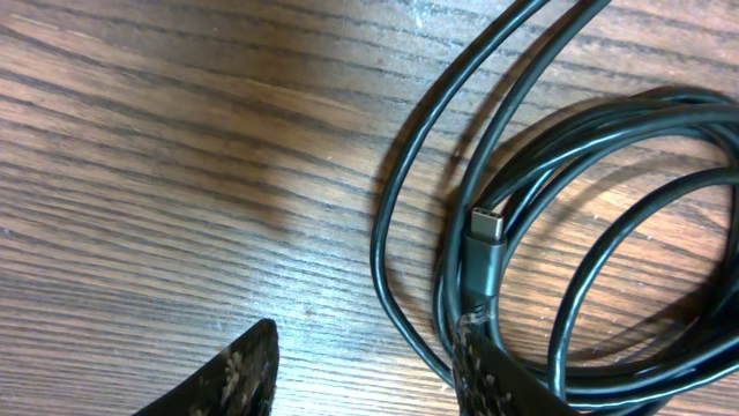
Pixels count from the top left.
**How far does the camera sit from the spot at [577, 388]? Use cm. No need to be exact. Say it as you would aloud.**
Fourteen centimetres.

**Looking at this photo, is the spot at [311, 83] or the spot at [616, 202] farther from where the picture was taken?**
The spot at [616, 202].

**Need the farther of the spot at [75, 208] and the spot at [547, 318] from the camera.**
The spot at [547, 318].

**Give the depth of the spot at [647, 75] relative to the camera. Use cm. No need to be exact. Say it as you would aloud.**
Eleven centimetres.

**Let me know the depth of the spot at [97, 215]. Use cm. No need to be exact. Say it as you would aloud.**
Eleven centimetres.

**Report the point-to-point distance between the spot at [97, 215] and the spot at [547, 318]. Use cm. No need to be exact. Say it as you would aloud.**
Fifteen centimetres.

